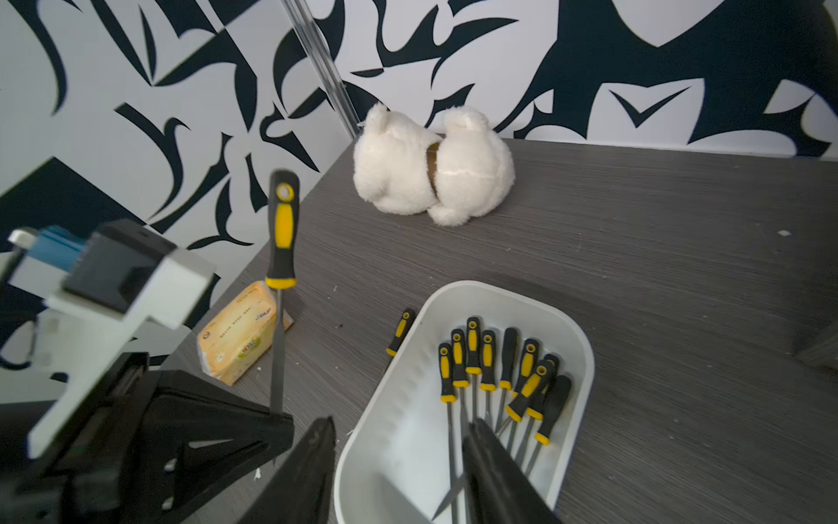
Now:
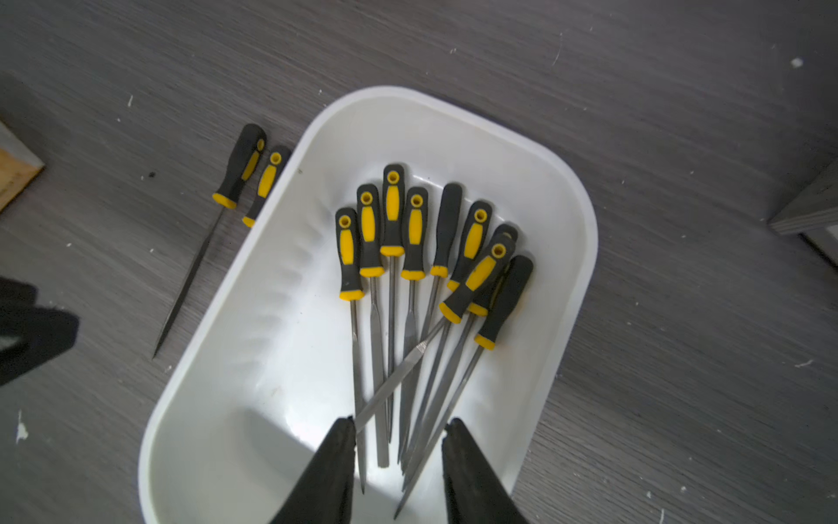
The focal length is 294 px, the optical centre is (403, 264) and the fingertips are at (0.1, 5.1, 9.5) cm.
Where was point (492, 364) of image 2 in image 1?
[548, 458]
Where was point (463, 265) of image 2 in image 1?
[521, 381]
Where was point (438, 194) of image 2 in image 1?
[502, 334]
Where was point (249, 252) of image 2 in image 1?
[392, 369]
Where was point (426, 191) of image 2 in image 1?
[494, 332]
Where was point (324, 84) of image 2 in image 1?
[433, 273]
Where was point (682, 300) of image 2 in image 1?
[723, 421]
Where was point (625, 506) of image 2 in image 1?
out of view
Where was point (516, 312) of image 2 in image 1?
[562, 417]
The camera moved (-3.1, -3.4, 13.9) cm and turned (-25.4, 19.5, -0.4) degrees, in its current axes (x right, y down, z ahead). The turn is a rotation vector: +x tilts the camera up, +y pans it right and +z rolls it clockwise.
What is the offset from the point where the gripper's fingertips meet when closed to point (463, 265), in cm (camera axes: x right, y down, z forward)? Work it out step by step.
Match in image 1: (521, 381)
Lens distortion: small
With the camera's turn undone = (521, 381) rotated by (25.4, -19.5, 0.4) degrees = (410, 241)
Disparity in x = 410 - 463 = -53 px
Pixels from centre = 410 - 403 = 7 px
Depth = (focal length · move right - pixels from centre · move ahead) / disparity = (294 · (-3.1) - 7 · 13.9) / (-53) = (-911.4 - 97.3) / (-53) = -1008.7 / (-53) = 19.0 cm
Right of the camera = (x - centre x) · depth / focal length = (463 - 403) · 19.0 / 294 = 3.9 cm
Down from the camera = (y - centre y) · depth / focal length = (265 - 264) · 19.0 / 294 = 0.1 cm
From the fingertips = (right, down, depth) - fingertips = (3.9, 0.1, 19.0) - (0.1, 5.1, 9.5) = (3.8, -5.0, 9.5) cm
Between the fingers? no
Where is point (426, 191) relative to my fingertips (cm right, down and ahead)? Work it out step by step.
Match in image 1: (494, 332)
Lens distortion: small
With the camera's turn undone = (494, 332) rotated by (25.4, -19.5, 0.4) degrees = (390, 198)
Disparity in x = 390 - 426 = -36 px
Pixels from centre = 390 - 403 = -13 px
Depth = (focal length · move right - pixels from centre · move ahead) / disparity = (294 · (-3.1) - (-13) · 13.9) / (-36) = (-911.4 - (-180.7)) / (-36) = -730.7 / (-36) = 20.3 cm
Right of the camera ≈ 1.6 cm
Down from the camera ≈ -4.7 cm
From the fingertips = (right, down, depth) - fingertips = (1.6, -4.7, 20.3) - (0.1, 5.1, 9.5) = (1.5, -9.8, 10.8) cm
Between the fingers? no
